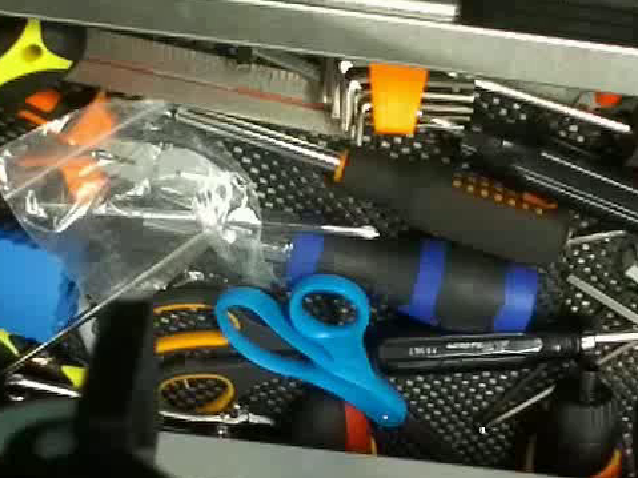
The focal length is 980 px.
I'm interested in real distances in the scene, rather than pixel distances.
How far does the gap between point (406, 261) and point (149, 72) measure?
15.1 centimetres

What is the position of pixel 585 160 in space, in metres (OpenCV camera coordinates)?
(0.125, -0.036, 0.469)

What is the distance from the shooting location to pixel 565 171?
1.525 ft

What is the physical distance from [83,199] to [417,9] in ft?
0.553

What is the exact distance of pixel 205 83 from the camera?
44.1 cm

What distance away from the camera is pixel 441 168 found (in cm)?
46.7

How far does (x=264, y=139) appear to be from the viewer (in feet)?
1.500

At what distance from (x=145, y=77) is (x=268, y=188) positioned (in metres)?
0.082

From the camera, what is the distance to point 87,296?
1.531 ft

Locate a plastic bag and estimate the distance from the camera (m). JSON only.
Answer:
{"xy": [135, 185], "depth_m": 0.449}

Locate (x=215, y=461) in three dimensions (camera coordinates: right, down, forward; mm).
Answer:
(-51, 109, 470)

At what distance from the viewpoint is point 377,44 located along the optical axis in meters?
0.404

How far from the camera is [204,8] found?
386 mm

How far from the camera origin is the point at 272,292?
1.591 feet

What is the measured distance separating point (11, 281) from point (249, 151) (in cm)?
12.8
